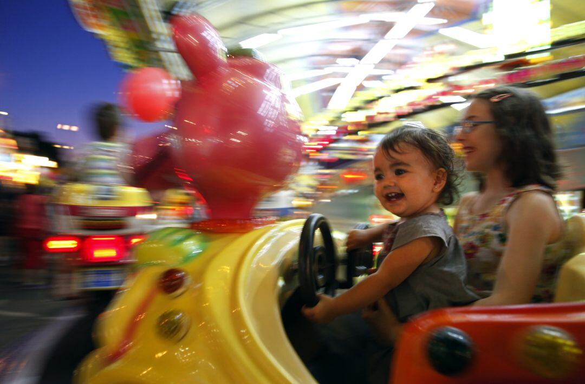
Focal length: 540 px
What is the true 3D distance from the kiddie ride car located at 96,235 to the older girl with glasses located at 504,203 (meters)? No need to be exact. 1.9
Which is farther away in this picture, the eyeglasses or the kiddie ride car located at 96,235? kiddie ride car
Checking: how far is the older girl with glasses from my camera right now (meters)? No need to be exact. 1.2
